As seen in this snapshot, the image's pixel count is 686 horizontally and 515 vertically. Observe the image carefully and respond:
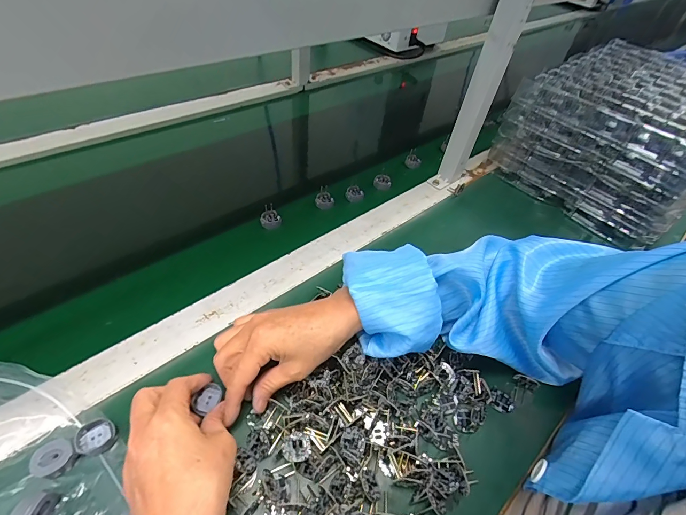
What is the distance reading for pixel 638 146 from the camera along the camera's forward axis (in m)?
0.477

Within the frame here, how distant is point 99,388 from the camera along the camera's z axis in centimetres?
33.1

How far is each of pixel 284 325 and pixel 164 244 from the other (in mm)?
583

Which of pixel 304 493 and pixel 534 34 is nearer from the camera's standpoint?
pixel 304 493

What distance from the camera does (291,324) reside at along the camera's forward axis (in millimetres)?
305

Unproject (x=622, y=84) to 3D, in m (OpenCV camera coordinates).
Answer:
(0.440, -0.273, 0.555)

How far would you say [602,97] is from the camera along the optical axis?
51.1 centimetres

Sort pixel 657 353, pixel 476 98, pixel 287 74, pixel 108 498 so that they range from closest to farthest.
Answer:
pixel 657 353 < pixel 108 498 < pixel 476 98 < pixel 287 74

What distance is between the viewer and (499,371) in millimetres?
374

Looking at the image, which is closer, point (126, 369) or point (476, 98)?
point (126, 369)

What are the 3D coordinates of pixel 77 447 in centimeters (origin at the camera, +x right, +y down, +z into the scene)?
(-22.0, 15.8, 29.2)

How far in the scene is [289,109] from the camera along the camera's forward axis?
2.615 feet

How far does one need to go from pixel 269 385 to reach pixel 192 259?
223mm

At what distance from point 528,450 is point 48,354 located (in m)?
0.476

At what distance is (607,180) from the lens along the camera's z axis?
517 millimetres

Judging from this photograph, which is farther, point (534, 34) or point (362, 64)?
point (534, 34)

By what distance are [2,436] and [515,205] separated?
0.707m

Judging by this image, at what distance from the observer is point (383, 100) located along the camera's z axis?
40.11 inches

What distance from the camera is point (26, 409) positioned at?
1.014 ft

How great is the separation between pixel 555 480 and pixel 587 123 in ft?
1.553

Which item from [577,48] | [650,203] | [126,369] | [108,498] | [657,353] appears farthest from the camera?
[577,48]

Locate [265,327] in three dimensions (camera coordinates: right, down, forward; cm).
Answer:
(-6.6, 6.0, 30.1)

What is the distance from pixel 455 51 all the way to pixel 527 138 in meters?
0.643
